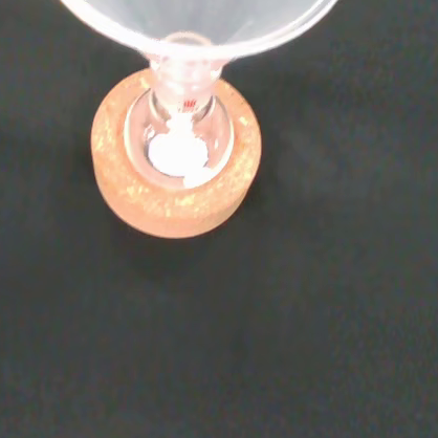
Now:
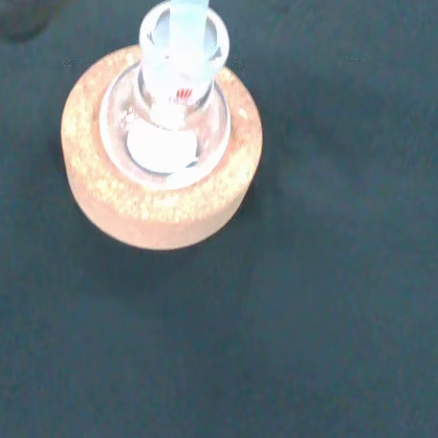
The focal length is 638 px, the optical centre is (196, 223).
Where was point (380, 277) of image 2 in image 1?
[369, 249]
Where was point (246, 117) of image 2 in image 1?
[246, 124]
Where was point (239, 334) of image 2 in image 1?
[253, 306]
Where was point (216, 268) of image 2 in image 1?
[229, 253]
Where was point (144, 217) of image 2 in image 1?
[167, 215]
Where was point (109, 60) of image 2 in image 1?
[125, 83]
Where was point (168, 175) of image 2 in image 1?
[184, 178]
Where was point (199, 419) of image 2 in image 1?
[226, 378]
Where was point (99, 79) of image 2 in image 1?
[118, 100]
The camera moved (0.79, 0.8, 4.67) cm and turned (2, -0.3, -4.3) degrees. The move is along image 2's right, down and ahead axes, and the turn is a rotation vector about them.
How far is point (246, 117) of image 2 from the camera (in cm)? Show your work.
Match in image 1: (246, 124)
Lens distortion: small
Corrected for the turn = (246, 124) rotated by (-2, 0.3, 4.3) degrees = (256, 151)
Parallax in y = 151 - 117 = 34 px
Pixels from centre = 151 - 223 = -72 px
Depth = (focal length × move down - pixels from centre × move ahead) / parallax = (638 × 0.8 - (-72) × 4.67) / 34 = (510.4 - (-336.24)) / 34 = 846.64 / 34 = 24.9 cm
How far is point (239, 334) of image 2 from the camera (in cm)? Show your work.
Match in image 1: (253, 306)
Lens distortion: small
Corrected for the turn = (253, 306) rotated by (-2, 0.3, 4.3) degrees = (249, 333)
Parallax in x = 249 - 239 = 10 px
Pixels from centre = 249 - 196 = 53 px
Depth = (focal length × move right - pixels from centre × move ahead) / parallax = (638 × 0.79 - 53 × 4.67) / 10 = (504.02 - 247.51) / 10 = 256.51 / 10 = 25.7 cm
